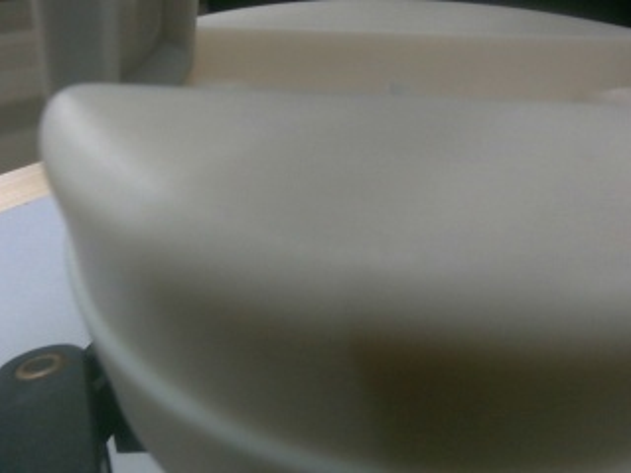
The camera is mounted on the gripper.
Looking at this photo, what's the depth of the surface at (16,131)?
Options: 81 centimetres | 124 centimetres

124 centimetres

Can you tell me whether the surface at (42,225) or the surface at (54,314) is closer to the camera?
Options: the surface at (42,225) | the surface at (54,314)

the surface at (54,314)

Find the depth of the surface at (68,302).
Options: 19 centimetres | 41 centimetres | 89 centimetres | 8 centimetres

19 centimetres

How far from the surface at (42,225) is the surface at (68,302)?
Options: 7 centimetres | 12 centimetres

7 centimetres

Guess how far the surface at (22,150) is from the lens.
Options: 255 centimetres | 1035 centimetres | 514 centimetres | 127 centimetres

127 centimetres

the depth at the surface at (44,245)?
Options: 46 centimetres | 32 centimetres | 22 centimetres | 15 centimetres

22 centimetres

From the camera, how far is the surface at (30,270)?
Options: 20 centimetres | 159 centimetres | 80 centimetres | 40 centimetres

20 centimetres

